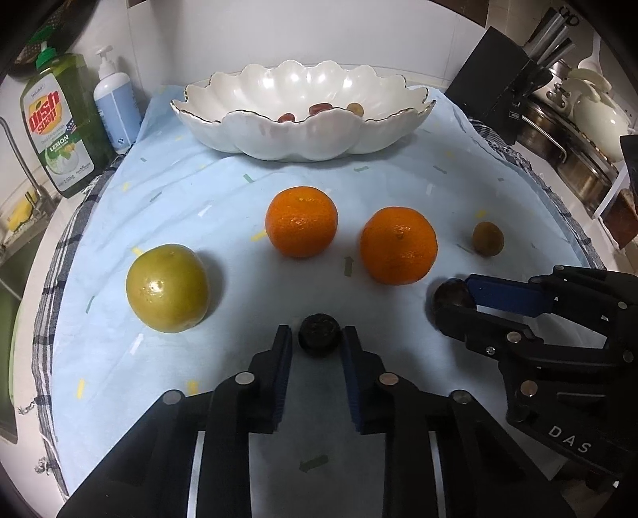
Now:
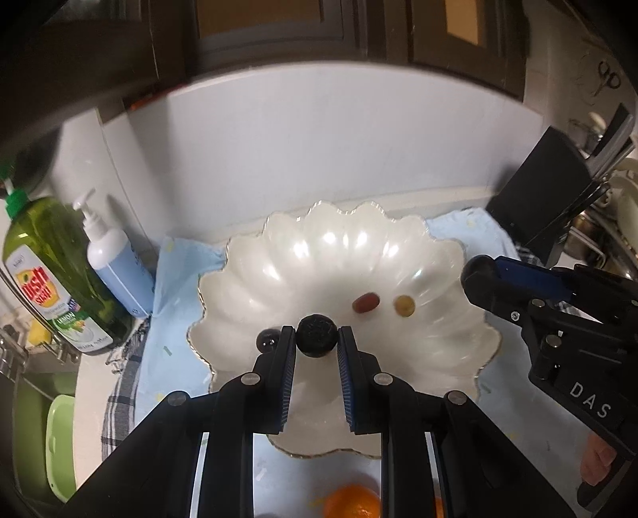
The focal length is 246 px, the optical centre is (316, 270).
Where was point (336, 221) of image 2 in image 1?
[301, 70]
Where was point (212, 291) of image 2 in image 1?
[195, 94]
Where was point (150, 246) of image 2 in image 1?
[144, 97]
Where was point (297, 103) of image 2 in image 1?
out of view
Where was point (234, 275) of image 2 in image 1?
[213, 92]
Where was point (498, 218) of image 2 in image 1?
[453, 100]
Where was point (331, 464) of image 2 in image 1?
hidden
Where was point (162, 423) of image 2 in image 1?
on the gripper
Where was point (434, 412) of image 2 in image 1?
on the gripper
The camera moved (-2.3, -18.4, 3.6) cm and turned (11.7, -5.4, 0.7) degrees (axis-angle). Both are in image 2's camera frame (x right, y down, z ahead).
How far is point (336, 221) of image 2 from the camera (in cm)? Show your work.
Match in image 1: (301, 70)
Lens distortion: too large to triangulate
Estimated depth ≈ 31.0 cm
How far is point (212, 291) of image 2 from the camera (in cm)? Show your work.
Match in image 1: (195, 94)
Lens distortion: too large to triangulate
Estimated depth ≈ 22.9 cm
